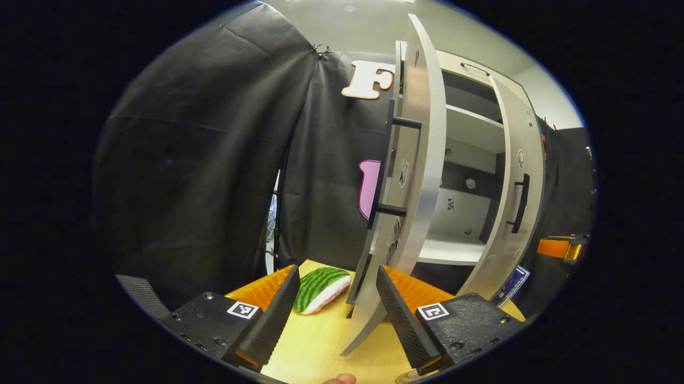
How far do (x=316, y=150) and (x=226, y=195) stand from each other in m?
0.46

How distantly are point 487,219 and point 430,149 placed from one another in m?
0.71

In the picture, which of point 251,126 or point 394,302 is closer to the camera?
point 394,302

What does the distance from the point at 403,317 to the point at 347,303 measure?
0.46 meters

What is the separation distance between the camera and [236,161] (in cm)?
45.6

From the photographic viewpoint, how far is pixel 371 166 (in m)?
0.72

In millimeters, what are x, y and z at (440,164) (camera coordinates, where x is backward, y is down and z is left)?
(-112, -26, -74)

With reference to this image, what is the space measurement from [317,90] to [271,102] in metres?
0.34

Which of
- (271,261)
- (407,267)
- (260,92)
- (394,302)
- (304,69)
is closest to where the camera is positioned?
(394,302)

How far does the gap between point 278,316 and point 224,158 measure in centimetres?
50.3

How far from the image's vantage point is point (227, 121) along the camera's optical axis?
15.06 inches

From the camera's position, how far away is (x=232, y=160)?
0.44 m

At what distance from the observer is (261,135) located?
1.737 ft

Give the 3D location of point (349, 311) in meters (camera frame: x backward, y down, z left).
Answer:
(-0.462, 0.461, -0.026)

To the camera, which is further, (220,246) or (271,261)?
(271,261)

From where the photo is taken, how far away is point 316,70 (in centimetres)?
71.7

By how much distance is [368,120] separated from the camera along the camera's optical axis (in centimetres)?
71.3

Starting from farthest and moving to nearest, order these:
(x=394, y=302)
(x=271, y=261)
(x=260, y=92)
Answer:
(x=271, y=261)
(x=260, y=92)
(x=394, y=302)

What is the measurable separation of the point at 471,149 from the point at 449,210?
320mm

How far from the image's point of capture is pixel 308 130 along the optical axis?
731 millimetres

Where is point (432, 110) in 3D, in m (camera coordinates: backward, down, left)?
(-0.109, -0.078, -0.074)

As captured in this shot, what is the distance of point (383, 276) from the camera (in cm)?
11.9
